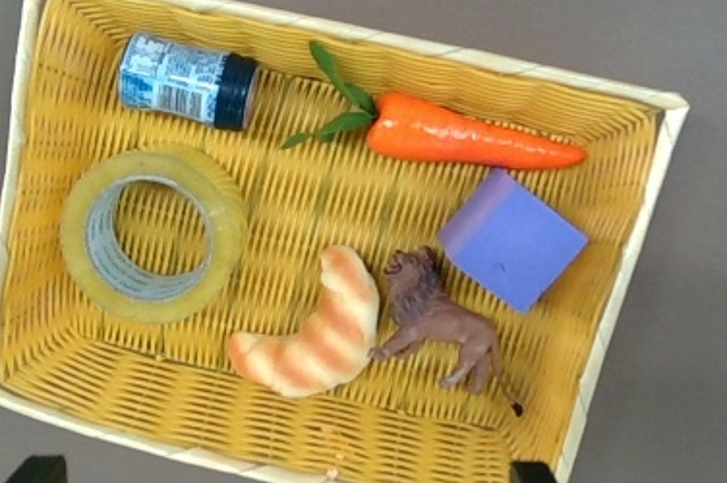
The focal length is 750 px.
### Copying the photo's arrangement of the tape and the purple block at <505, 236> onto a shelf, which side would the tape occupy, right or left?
Left.

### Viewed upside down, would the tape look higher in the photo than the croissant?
No.

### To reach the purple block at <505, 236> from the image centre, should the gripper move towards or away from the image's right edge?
Towards.

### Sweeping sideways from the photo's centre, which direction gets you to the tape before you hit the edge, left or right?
Left.

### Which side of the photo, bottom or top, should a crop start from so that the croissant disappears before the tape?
Bottom.

